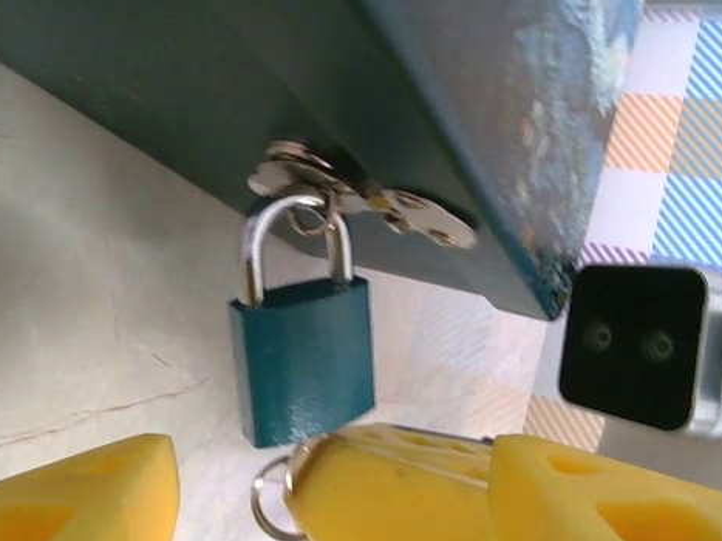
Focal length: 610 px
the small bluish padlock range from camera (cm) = 10
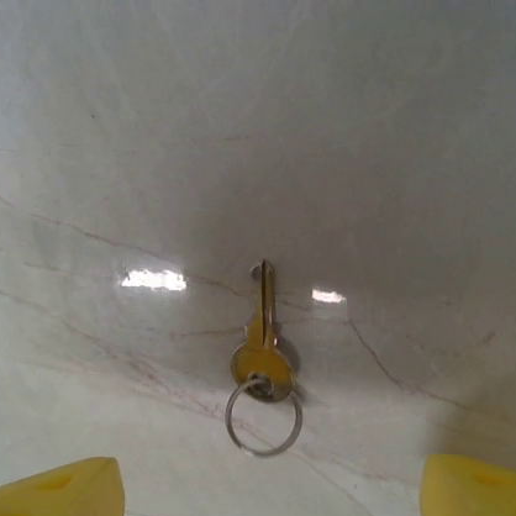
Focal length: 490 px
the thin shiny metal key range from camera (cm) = 10
